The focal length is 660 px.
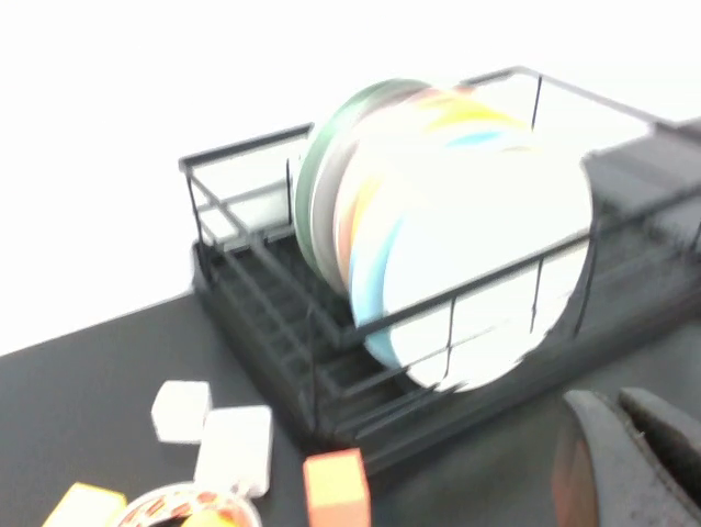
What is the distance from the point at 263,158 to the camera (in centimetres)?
67.4

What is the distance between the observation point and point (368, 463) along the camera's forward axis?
1.515ft

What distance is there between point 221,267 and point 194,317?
7.1 cm

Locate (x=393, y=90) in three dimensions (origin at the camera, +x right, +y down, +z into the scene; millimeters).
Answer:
(35, -142, 549)

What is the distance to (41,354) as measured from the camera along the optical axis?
597 mm

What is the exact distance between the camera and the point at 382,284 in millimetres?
452

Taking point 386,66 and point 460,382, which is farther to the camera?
point 386,66

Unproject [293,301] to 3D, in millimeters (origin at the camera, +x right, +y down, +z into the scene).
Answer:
(-55, 37, 636)

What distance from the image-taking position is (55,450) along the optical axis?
0.504 meters

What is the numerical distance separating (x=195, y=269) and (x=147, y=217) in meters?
0.069

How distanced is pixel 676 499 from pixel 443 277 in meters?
0.396

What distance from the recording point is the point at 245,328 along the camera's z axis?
58.6 cm

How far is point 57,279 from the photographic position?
2.020ft

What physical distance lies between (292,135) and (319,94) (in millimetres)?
49

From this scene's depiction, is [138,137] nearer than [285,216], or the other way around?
[138,137]

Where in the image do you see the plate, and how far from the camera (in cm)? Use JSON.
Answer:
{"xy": [484, 242], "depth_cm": 48.2}

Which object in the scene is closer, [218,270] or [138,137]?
[138,137]

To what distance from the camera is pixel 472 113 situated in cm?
50.3

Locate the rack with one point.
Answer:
[264, 320]
